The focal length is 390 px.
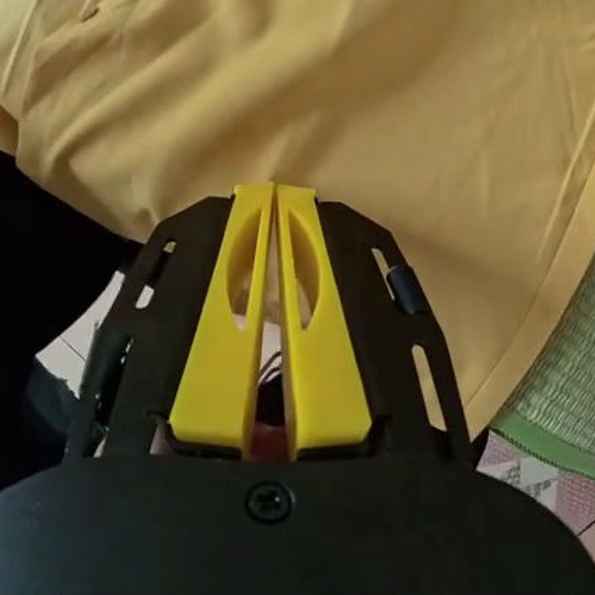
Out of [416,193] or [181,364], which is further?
[416,193]

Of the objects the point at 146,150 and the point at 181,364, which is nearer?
the point at 181,364

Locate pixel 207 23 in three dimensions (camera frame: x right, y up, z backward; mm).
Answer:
(-44, 136, -160)

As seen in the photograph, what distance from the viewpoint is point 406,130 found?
159 millimetres

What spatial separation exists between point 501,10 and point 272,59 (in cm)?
11.3

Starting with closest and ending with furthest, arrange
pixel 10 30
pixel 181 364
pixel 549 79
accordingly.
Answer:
pixel 181 364, pixel 549 79, pixel 10 30

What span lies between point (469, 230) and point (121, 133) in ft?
0.604

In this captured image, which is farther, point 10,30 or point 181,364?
point 10,30

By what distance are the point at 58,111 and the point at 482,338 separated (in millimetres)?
265

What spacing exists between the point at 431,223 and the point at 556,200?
60 millimetres

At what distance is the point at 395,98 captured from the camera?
0.156m

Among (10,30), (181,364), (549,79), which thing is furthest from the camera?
(10,30)

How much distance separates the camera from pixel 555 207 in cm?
15.4

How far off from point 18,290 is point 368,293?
290 mm

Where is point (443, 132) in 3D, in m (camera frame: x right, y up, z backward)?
(0.066, 0.069, -0.156)

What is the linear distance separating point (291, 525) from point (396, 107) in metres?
0.162

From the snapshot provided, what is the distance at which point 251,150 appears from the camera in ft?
0.567

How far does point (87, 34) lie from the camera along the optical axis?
0.575ft

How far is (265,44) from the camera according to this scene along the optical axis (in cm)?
15.7

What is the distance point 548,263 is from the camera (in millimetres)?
160

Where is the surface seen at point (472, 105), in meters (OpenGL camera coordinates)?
(0.080, 0.080, -0.150)

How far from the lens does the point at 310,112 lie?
0.163 m

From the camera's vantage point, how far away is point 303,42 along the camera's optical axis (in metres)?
0.154
